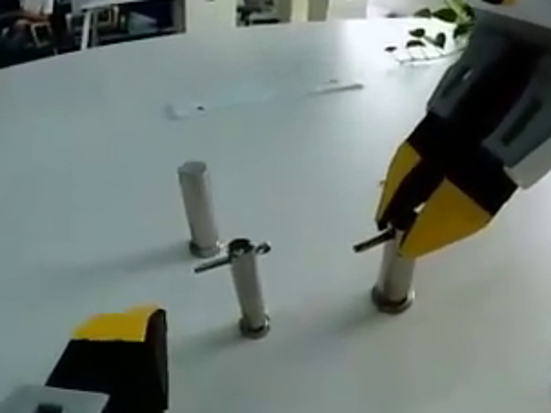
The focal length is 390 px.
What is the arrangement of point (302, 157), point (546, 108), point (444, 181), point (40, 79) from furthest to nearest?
point (40, 79), point (302, 157), point (444, 181), point (546, 108)

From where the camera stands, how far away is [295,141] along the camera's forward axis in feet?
1.358

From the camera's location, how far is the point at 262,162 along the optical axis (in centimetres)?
37.5

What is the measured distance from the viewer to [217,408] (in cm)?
17.6

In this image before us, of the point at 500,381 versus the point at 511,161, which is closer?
the point at 511,161

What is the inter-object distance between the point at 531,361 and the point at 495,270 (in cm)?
8.0

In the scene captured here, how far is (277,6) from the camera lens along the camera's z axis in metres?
3.864

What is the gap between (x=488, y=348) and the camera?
18.8 cm

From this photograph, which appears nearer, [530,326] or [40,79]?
[530,326]

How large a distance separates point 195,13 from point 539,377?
2.995m

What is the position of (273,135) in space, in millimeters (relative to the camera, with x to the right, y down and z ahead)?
(-3, -78, 425)

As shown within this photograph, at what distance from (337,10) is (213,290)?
11.141 ft

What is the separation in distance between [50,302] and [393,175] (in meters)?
0.238

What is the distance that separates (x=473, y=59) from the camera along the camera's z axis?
0.564 ft

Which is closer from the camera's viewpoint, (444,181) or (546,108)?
(546,108)

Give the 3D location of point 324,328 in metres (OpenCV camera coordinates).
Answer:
(0.026, 0.071, 0.216)

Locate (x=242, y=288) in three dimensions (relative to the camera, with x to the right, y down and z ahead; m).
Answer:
(-0.017, 0.041, 0.193)

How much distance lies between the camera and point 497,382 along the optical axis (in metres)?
0.169

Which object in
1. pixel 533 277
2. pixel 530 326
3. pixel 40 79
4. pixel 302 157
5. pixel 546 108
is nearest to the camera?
pixel 546 108

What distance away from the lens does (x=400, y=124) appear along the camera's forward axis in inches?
17.53

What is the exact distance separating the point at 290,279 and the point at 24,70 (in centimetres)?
88.1

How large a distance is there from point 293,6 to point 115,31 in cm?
214.1

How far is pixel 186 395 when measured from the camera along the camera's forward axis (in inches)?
7.16
